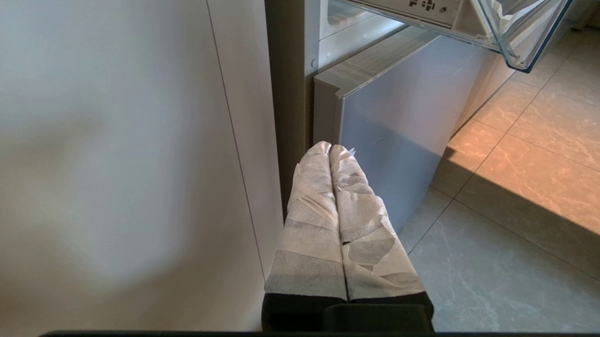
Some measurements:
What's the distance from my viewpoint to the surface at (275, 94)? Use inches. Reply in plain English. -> The distance from the camera to the surface at (275, 94) is 17.6 inches.
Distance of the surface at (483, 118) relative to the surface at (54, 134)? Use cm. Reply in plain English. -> The 3D distance between the surface at (54, 134) and the surface at (483, 118) comes to 174.1 centimetres.
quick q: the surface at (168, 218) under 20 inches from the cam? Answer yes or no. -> Yes.
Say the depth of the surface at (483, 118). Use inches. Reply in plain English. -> The depth of the surface at (483, 118) is 61.6 inches.
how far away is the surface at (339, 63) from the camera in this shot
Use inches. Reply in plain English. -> From where the picture was taken, the surface at (339, 63) is about 17.3 inches away.
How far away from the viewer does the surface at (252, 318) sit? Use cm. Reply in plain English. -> Seen from the camera, the surface at (252, 318) lies at a depth of 72.7 centimetres.
